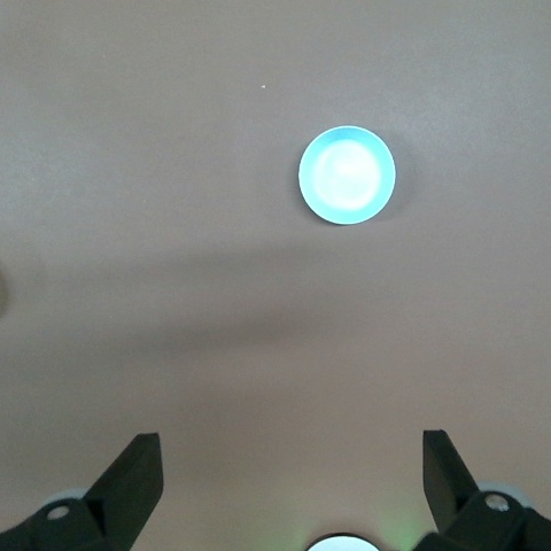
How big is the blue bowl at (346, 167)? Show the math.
Physical span ≈ 12.4 cm
Edge pixels: (347, 126), (347, 224)
Span in pixels = 224 - 126 = 98 px
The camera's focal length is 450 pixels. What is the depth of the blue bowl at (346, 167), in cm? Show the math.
Depth = focal length * physical span / span in pixels = 450 * 12.4 / 98 = 56.9 cm
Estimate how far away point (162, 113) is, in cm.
58.2
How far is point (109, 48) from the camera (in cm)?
56.7
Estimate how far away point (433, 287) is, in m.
0.620
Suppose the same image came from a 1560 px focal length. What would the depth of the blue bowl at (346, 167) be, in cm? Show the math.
Depth = focal length * physical span / span in pixels = 1560 * 12.4 / 98 = 197.4 cm
